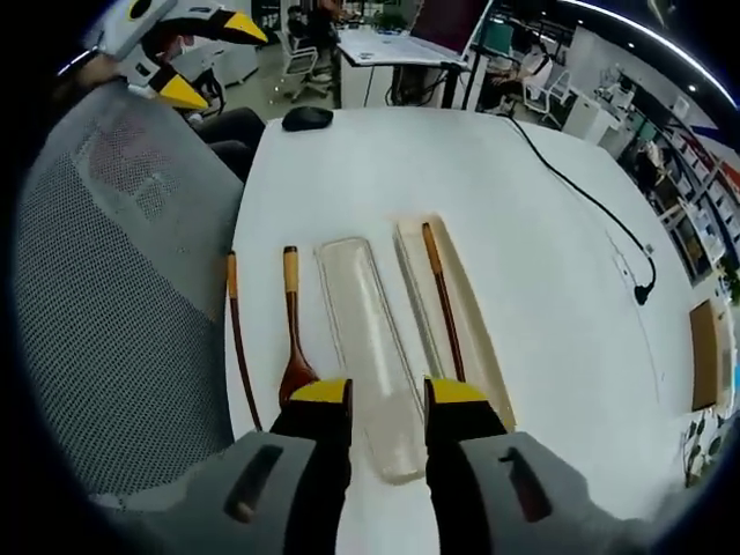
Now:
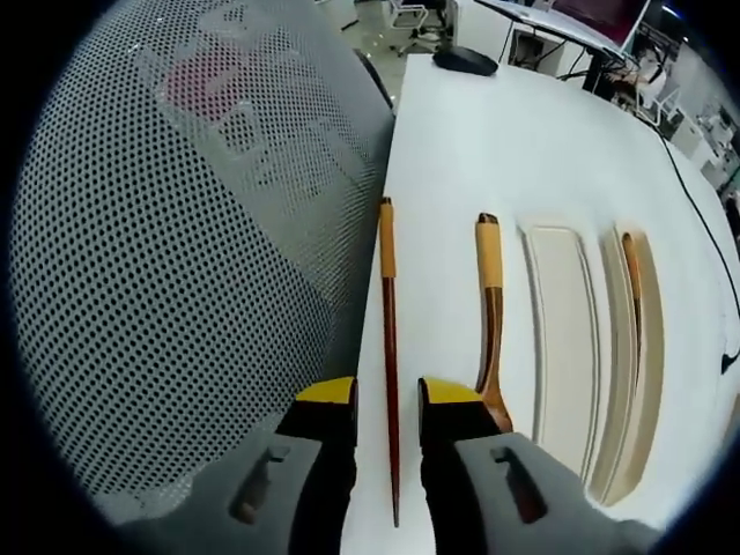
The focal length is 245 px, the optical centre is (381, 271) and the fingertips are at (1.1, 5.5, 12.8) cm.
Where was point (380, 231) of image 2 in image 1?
[229, 272]
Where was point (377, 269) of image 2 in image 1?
[228, 294]
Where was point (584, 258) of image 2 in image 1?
[372, 255]
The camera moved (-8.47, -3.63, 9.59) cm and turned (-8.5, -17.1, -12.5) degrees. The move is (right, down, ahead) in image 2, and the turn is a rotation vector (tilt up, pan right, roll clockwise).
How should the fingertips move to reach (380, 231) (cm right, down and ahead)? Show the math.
In image 1: (229, 272)
Lens distortion: too large to triangulate
Depth ≈ 16.6 cm
Right of the camera = (x − centre x) × depth / focal length = (380 − 381) × 16.6 / 245 = -0.1 cm
Down from the camera = (y − centre y) × depth / focal length = (231 − 271) × 16.6 / 245 = -2.7 cm
From the fingertips = (right, down, depth) − fingertips = (-0.1, -2.7, 16.6) − (1.1, 5.5, 12.8) = (-1.2, -8.2, 3.8) cm
Is that point where the fingertips would close? no
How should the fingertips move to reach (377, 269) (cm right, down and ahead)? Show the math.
In image 1: (228, 294)
Lens distortion: too large to triangulate
Depth ≈ 15.8 cm
Right of the camera = (x − centre x) × depth / focal length = (377 − 381) × 15.8 / 245 = -0.3 cm
Down from the camera = (y − centre y) × depth / focal length = (269 − 271) × 15.8 / 245 = -0.1 cm
From the fingertips = (right, down, depth) − fingertips = (-0.3, -0.1, 15.8) − (1.1, 5.5, 12.8) = (-1.4, -5.6, 3.0) cm
Is that point where the fingertips would close? no
